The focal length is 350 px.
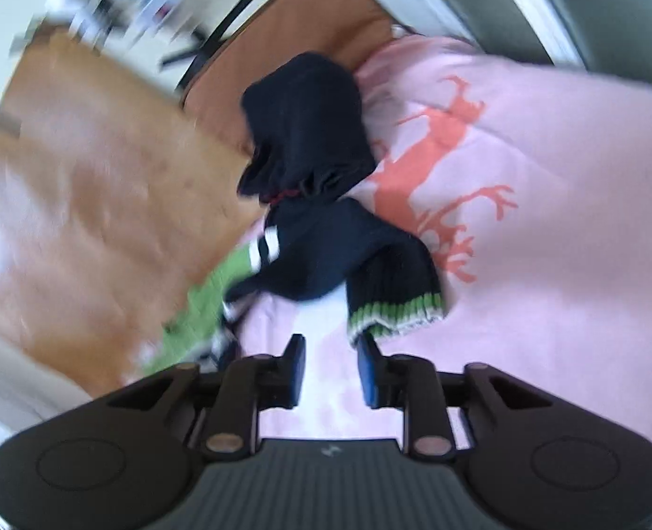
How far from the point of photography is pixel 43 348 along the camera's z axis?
569 millimetres

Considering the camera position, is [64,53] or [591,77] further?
[64,53]

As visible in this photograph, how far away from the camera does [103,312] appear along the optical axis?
58.0cm

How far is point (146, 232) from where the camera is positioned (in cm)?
54.0

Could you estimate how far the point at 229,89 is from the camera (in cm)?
44.7

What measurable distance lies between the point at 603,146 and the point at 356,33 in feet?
1.34

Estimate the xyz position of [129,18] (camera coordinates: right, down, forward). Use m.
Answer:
(-0.281, -0.353, 0.355)

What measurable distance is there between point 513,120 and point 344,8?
345 millimetres

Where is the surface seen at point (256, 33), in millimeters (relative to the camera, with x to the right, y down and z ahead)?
(-97, -326, 414)

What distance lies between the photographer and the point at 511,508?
0.04 m

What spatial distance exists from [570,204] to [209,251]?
541 millimetres

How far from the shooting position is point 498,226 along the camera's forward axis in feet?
0.62

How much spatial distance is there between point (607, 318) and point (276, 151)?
0.33 meters

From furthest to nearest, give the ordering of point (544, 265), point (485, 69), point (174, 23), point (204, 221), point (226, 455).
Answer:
point (204, 221), point (174, 23), point (485, 69), point (544, 265), point (226, 455)

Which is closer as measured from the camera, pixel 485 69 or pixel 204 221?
pixel 485 69

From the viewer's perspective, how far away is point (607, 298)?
119 millimetres

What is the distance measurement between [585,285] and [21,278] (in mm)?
805

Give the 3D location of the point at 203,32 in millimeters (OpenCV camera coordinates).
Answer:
(-174, -329, 401)

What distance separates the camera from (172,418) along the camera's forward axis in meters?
0.06

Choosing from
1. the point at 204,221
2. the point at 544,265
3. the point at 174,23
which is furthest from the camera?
the point at 204,221

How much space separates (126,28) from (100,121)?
147mm

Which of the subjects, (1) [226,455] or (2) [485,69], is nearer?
(1) [226,455]

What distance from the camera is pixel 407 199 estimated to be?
0.27m
